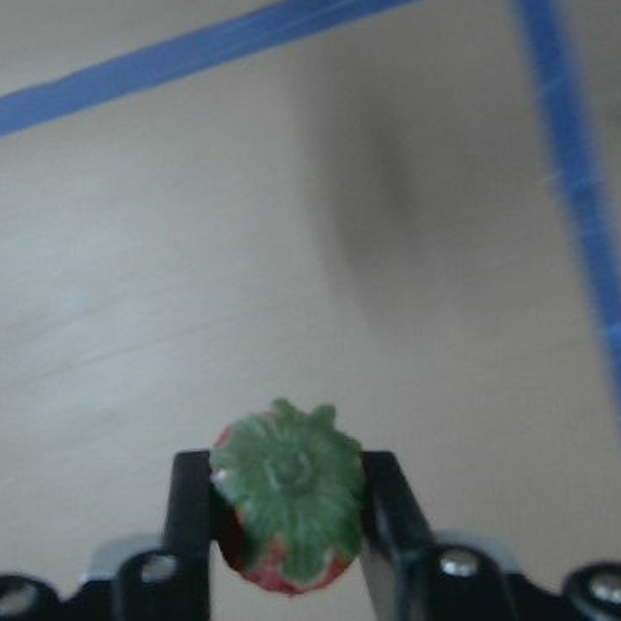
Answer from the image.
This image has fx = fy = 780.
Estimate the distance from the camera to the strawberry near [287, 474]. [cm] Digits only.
13.5
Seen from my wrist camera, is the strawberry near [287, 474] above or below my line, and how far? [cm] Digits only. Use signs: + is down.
-1.6
